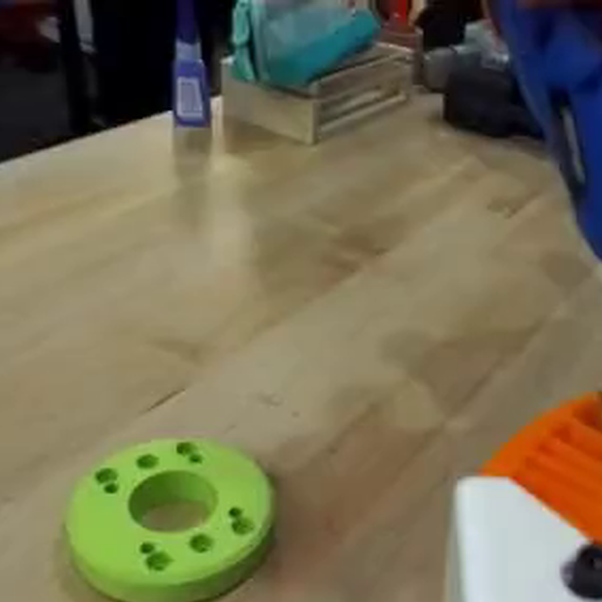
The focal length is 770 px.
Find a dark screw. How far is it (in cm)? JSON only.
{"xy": [596, 566], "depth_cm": 11.1}
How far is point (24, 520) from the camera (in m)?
0.355
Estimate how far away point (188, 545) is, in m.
0.331
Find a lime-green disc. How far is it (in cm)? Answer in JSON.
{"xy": [152, 564], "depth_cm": 32.5}
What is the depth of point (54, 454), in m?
0.390
